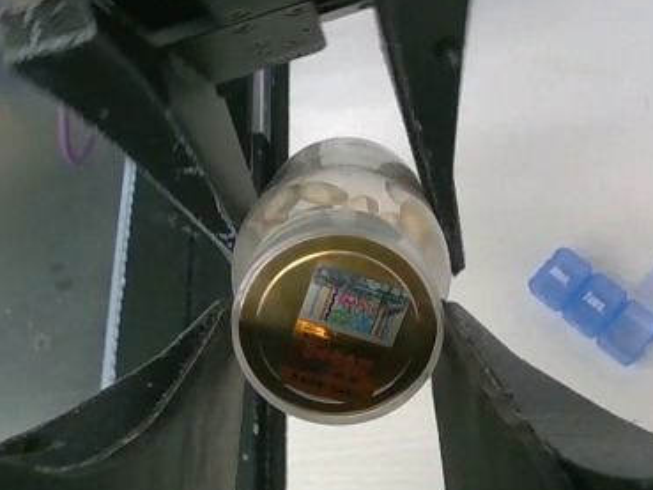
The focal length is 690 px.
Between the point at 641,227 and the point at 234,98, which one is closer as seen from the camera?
the point at 641,227

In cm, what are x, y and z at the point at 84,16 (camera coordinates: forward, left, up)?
(13.2, 4.6, 4.4)

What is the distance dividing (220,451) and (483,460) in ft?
0.143

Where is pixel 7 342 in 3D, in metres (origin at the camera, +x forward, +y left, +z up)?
(0.588, 0.268, -0.081)

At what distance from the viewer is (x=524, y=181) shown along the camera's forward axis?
1.745 feet

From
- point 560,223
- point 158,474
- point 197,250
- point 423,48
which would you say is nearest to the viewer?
point 158,474

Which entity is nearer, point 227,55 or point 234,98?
point 227,55

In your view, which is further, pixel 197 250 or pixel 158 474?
pixel 197 250

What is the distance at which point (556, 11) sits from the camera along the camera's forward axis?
1.920 feet

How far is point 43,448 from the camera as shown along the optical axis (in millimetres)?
74

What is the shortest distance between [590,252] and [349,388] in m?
0.409

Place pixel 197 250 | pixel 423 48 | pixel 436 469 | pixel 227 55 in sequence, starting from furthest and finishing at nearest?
pixel 197 250 → pixel 436 469 → pixel 227 55 → pixel 423 48

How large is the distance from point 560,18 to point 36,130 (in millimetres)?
496

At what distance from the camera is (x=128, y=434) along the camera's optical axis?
0.080m

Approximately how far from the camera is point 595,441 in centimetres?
7.4

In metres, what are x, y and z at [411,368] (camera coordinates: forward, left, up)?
(0.133, -0.016, -0.024)

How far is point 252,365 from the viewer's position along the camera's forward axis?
134 millimetres

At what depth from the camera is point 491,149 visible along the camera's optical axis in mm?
554

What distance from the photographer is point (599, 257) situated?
19.48 inches

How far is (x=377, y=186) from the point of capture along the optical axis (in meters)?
0.158

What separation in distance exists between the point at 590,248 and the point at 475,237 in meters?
0.084

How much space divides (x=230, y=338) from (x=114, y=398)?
0.039m

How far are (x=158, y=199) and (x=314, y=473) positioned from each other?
0.270 meters
